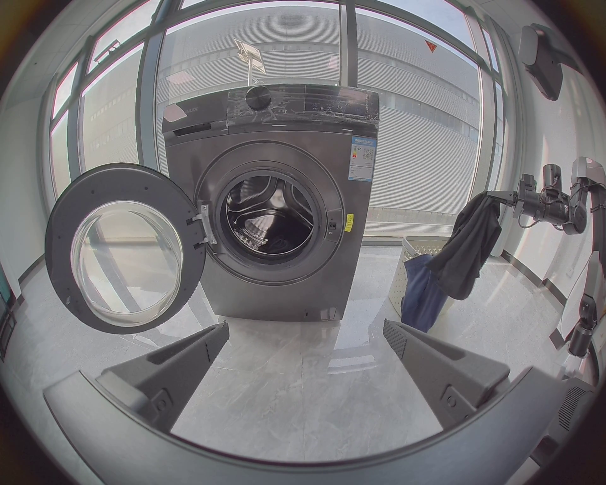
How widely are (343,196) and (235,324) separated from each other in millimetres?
689

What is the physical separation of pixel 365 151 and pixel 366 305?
71.3 centimetres

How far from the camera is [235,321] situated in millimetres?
677

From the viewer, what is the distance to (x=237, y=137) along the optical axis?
0.35 metres

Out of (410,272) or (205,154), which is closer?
(205,154)

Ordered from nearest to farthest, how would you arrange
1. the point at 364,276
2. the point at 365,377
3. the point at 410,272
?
the point at 365,377
the point at 410,272
the point at 364,276

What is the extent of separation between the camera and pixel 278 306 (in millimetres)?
630

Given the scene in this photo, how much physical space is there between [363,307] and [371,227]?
0.80m

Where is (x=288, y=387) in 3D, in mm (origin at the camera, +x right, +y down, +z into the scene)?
(-49, 500, 444)

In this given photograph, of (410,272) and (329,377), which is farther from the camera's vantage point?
(410,272)

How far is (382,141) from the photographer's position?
1.02 meters

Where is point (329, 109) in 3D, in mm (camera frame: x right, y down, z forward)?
(63, -308, 314)

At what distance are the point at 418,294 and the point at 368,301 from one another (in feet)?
1.10

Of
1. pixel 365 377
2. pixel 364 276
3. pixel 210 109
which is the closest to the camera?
pixel 210 109

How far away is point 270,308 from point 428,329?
0.68 m

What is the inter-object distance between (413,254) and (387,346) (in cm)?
40.2

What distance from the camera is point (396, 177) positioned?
1156 mm

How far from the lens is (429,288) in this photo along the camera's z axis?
0.48 metres

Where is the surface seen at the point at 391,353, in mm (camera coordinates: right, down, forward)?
(367, 458, 539)

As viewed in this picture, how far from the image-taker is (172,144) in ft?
1.12

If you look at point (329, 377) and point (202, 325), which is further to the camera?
point (202, 325)

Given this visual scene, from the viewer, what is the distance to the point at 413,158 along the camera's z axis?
3.531 feet
